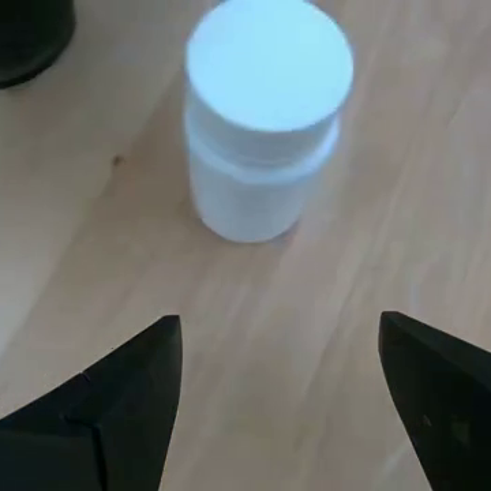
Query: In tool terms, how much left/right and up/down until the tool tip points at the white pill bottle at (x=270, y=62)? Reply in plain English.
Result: To line the gripper up with the white pill bottle at (x=270, y=62), it should move 3 mm to the left and 61 mm up.
